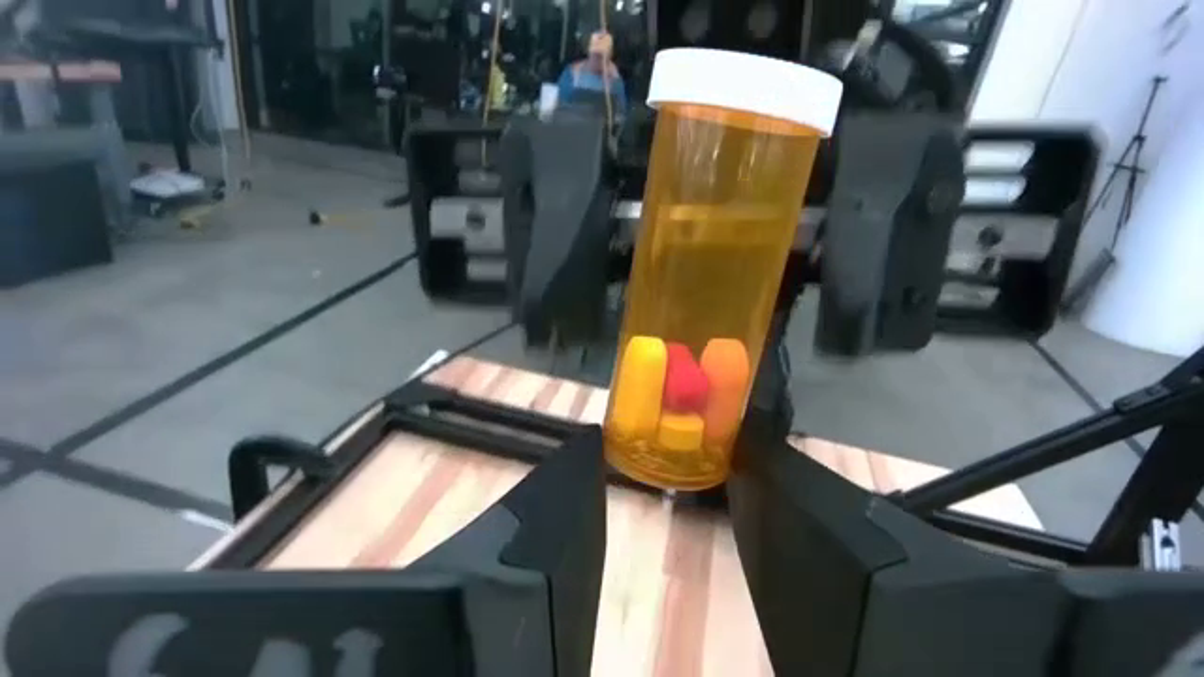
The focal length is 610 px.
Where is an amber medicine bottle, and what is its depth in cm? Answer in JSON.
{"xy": [712, 281], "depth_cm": 9.4}
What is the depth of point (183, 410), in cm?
220.4
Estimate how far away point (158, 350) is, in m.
2.55
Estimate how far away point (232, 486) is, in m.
0.57
